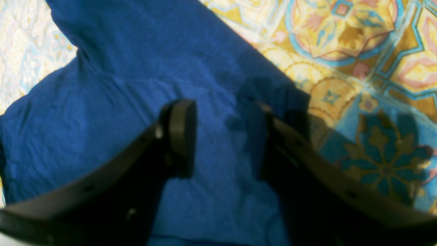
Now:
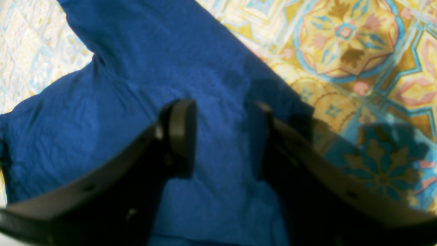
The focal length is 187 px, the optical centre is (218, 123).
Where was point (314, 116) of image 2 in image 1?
[310, 104]
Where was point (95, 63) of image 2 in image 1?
[79, 58]
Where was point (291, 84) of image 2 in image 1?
[284, 71]
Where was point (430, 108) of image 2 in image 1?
[435, 90]
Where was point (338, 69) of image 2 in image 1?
[335, 51]
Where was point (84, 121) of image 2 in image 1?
[73, 120]
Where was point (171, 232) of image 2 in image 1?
[165, 231]
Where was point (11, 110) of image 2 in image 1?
[3, 113]
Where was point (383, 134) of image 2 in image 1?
[386, 121]
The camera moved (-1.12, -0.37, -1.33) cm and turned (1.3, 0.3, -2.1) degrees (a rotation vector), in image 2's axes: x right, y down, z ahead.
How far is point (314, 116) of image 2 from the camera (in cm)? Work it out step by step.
Match in image 1: (310, 104)
Lens distortion: small
Without the rotation = (310, 104) rotated by (-1.3, -0.3, 2.1) degrees = (309, 112)
Shift in x = 309 - 314 = -5 px, too small to triangulate
Estimated depth ≈ 17.8 cm
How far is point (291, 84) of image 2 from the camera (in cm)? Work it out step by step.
Match in image 1: (284, 71)
Lens distortion: small
Without the rotation = (284, 71) rotated by (-1.3, -0.3, 2.1) degrees = (284, 78)
Shift in x = 284 - 291 = -7 px, too small to triangulate
Estimated depth ≈ 18.6 cm
